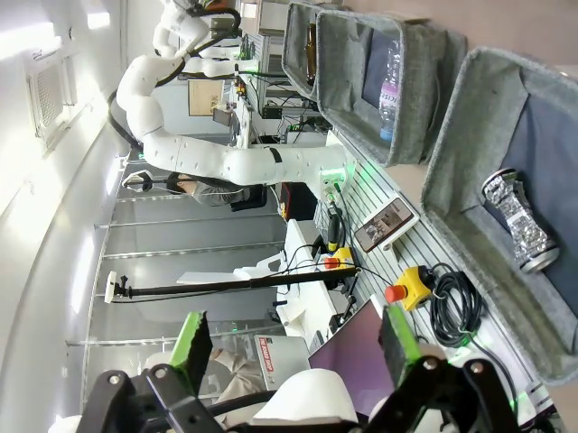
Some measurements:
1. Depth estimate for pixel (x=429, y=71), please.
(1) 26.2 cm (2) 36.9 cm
(2)
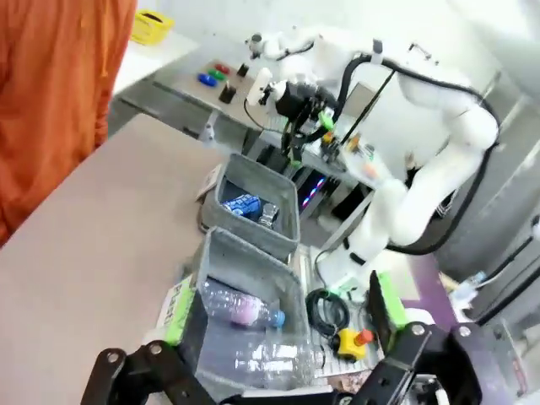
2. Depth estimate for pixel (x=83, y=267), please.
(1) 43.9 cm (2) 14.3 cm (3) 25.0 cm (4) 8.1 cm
(1)
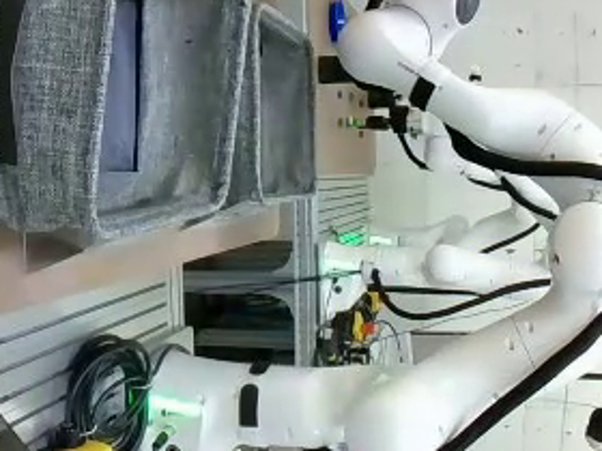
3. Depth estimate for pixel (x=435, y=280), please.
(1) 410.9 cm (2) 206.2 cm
(2)
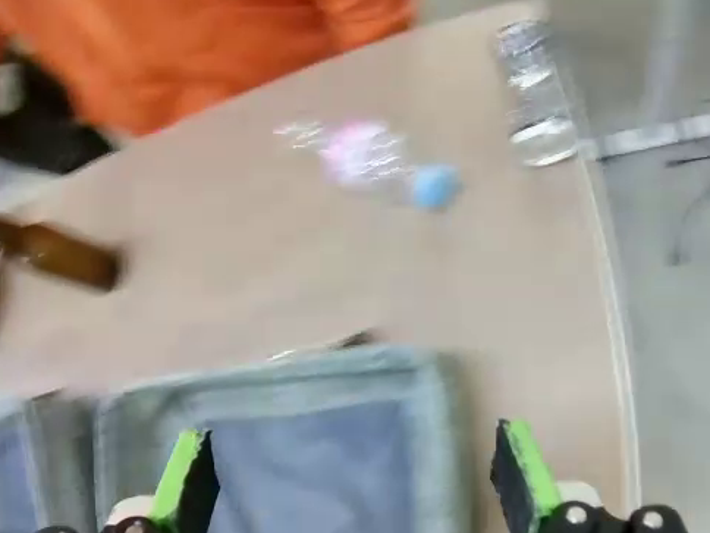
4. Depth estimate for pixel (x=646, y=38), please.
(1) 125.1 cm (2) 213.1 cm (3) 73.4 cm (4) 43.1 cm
(1)
